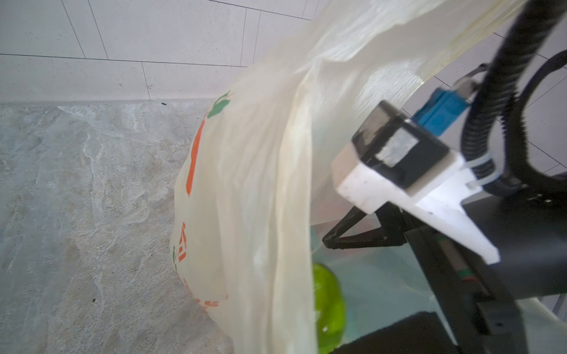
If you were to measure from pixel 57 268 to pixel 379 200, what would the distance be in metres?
0.359

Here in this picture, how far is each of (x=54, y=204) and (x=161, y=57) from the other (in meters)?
0.348

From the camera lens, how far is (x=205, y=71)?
1.670ft

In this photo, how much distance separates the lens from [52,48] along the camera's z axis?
373mm

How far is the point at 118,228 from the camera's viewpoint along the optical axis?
11.11 inches

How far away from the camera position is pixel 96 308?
0.230 metres

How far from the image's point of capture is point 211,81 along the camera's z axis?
53.3cm

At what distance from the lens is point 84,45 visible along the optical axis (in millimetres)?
387

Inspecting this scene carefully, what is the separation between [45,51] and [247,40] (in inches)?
15.59

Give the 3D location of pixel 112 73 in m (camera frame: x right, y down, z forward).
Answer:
(-0.360, -0.228, 0.434)

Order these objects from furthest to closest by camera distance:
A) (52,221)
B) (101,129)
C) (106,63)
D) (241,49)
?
(241,49) → (106,63) → (101,129) → (52,221)

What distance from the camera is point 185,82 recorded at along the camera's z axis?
50.6 centimetres

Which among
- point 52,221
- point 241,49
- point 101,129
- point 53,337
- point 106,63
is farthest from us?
point 241,49

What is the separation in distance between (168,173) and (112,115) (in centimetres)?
17.6

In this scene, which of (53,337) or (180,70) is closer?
(53,337)

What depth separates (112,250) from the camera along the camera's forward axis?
266mm

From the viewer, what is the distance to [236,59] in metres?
0.519

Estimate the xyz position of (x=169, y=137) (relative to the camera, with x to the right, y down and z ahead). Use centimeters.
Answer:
(-21.6, -8.9, 40.0)

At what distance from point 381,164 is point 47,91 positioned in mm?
628

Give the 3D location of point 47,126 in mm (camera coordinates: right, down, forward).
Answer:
(-396, -94, 341)

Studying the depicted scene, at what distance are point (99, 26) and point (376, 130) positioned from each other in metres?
0.554

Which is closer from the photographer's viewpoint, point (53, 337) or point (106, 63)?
point (53, 337)

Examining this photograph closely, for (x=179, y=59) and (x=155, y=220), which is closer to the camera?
(x=155, y=220)
